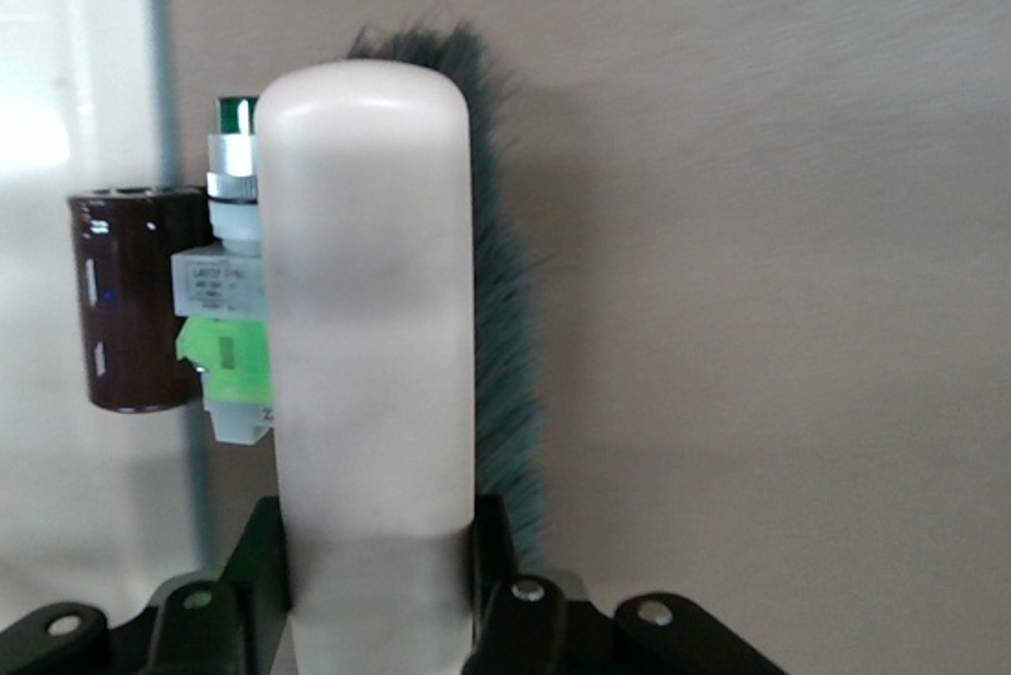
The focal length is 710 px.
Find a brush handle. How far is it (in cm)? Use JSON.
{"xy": [363, 140], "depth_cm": 12.4}
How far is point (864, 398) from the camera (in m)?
0.16
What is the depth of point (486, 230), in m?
0.17
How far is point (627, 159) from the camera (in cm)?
16.0
